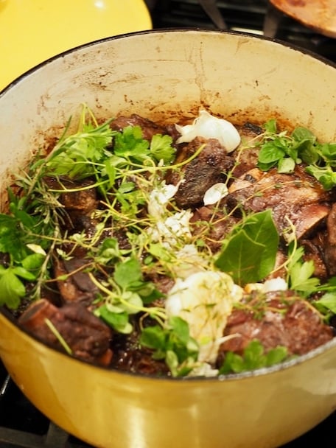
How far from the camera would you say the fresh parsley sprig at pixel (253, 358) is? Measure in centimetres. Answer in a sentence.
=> Seen from the camera, the fresh parsley sprig at pixel (253, 358) lies at a depth of 64.4 cm.
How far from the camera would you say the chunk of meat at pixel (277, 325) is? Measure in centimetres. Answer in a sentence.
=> Seen from the camera, the chunk of meat at pixel (277, 325) lies at a depth of 68.0 cm.
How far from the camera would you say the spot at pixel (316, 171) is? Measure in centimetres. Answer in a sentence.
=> Seen from the camera, the spot at pixel (316, 171) lies at a depth of 84.9 cm.
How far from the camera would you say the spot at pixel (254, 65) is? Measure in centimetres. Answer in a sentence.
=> Seen from the camera, the spot at pixel (254, 65) lies at a depth of 89.3 cm.
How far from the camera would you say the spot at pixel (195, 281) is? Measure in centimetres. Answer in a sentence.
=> Seen from the camera, the spot at pixel (195, 281) lies at a depth of 70.3 cm.
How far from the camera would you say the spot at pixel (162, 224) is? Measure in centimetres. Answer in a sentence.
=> Seen from the camera, the spot at pixel (162, 224) lies at a depth of 79.1 cm.
